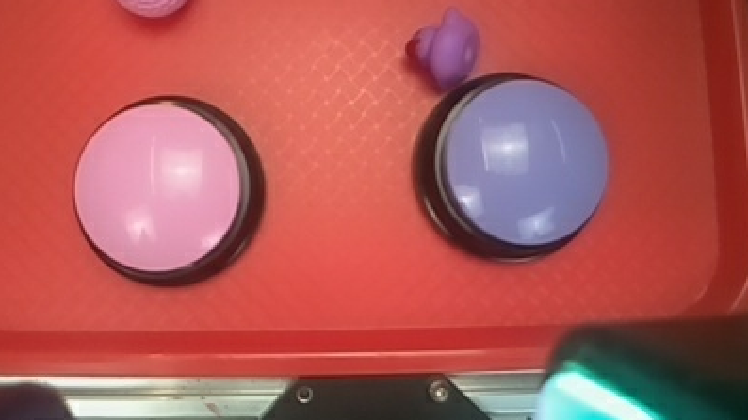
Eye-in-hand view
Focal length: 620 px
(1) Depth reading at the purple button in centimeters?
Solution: ~26.1 cm.
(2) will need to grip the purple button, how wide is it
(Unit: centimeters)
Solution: ~7.4 cm.
